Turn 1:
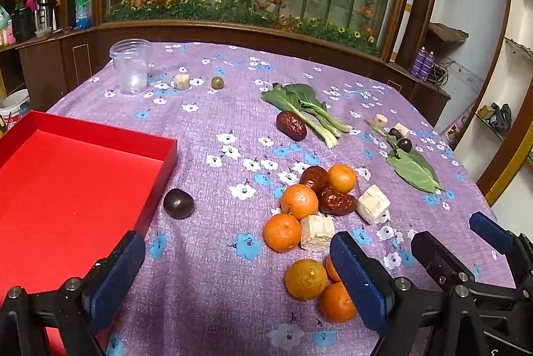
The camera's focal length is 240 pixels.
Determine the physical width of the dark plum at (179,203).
29 millimeters

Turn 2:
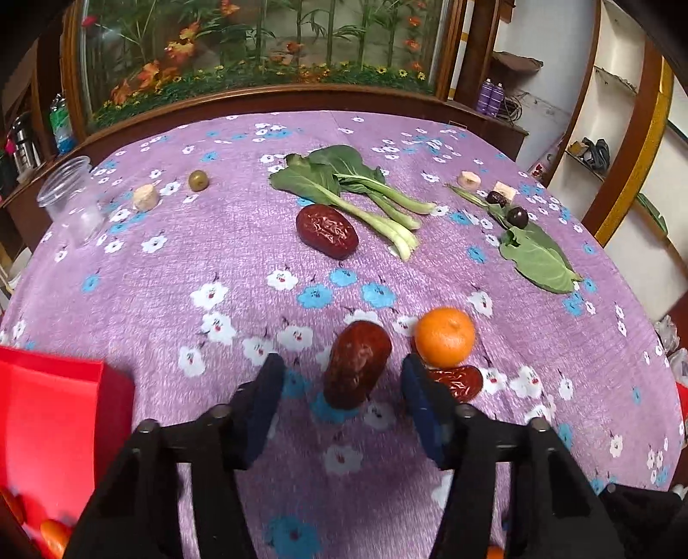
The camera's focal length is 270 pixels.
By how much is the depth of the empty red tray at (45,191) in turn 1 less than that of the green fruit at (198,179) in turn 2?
47 millimeters

